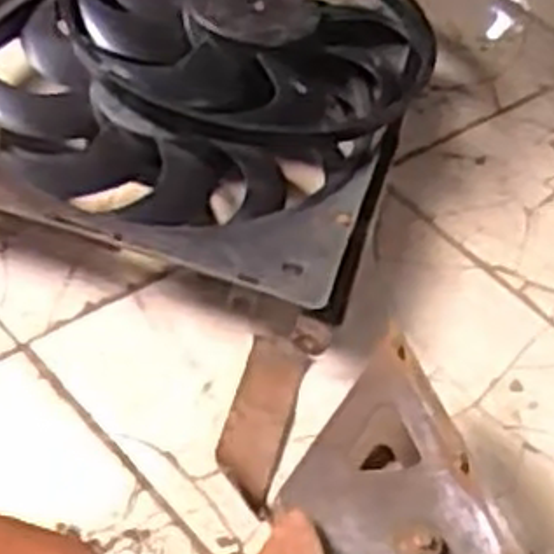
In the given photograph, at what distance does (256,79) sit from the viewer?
1075mm

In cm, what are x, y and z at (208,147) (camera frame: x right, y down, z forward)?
(-6.2, -11.8, 104.7)

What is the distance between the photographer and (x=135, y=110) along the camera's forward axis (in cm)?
103.8

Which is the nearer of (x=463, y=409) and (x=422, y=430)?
(x=422, y=430)

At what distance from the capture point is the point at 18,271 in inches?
38.52

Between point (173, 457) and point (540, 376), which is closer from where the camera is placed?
point (173, 457)

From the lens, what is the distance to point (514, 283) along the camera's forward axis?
1.059 m

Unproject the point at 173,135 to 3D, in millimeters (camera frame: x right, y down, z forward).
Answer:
(-93, -128, 1042)

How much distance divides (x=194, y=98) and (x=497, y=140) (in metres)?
0.342

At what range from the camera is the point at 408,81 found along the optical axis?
1.136 m

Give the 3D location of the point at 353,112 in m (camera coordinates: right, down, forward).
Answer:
(0.073, -0.156, 1.088)

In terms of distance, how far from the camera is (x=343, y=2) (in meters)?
1.210

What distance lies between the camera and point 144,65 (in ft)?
3.416

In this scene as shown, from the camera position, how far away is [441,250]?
3.516ft

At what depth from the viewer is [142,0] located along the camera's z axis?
112.1cm

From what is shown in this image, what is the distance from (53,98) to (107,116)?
0.055 meters

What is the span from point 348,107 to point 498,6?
366mm

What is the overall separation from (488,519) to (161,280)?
0.355m

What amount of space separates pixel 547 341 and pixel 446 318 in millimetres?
93

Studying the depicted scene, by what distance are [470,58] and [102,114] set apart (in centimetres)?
44.7
